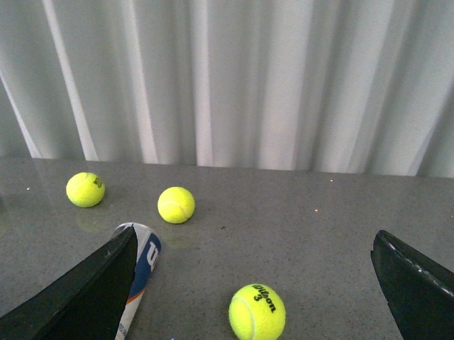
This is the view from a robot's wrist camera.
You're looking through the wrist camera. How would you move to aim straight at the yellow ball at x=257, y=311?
Right: 2.6 centimeters, then down: 22.6 centimeters.
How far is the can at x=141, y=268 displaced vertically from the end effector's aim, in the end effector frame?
Down: 23.5 centimeters.
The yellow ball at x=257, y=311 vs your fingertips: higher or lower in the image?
Lower.
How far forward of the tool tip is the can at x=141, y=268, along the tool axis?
19.1 centimeters.
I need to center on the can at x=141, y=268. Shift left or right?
Left.
